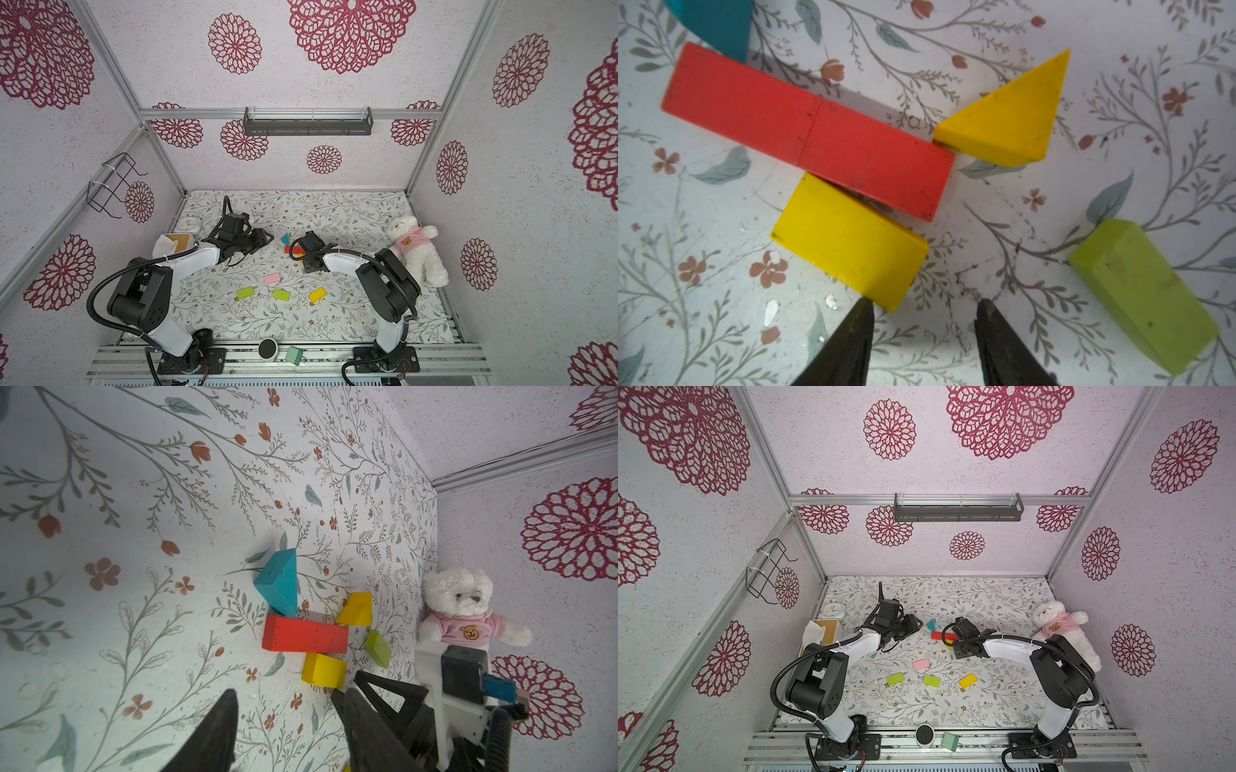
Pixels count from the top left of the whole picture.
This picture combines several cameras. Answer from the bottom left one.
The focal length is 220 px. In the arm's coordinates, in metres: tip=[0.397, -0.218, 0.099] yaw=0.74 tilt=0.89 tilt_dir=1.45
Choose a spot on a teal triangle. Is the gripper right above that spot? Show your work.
Teal triangle: pixel (278, 580)
Spot straight below the gripper: (207, 654)
Error right in the picture ≈ 0.044 m
Error up in the picture ≈ 0.054 m
Picture right, in the arm's axes = (cos(yaw), sin(yaw)) = (cos(0.74), sin(0.74)) = (0.738, 0.674)
Picture up, in the arm's axes = (-sin(yaw), cos(yaw)) = (-0.674, 0.738)
Move = error right × picture right + error up × picture up = 0.044 × (0.738, 0.674) + 0.054 × (-0.674, 0.738) = (-0.004, 0.070) m
Goal = tip + move = (0.397, -0.218) + (-0.004, 0.070) = (0.393, -0.148) m
Length of the move = √((-0.004)² + 0.070²) = 0.070 m
Lined up (within 0.02 m)? 0.070 ≥ 0.02, so no
